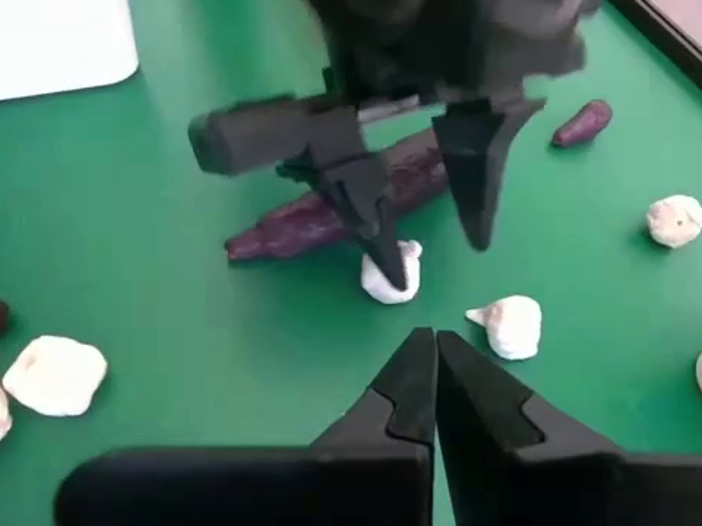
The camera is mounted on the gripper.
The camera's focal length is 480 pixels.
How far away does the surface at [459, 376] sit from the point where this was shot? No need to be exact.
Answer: around 79 mm
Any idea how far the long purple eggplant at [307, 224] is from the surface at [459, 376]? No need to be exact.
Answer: around 190 mm
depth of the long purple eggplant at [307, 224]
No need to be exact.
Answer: around 260 mm
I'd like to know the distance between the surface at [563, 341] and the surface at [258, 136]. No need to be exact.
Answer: around 203 mm
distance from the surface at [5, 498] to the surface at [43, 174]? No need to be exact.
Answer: around 176 mm
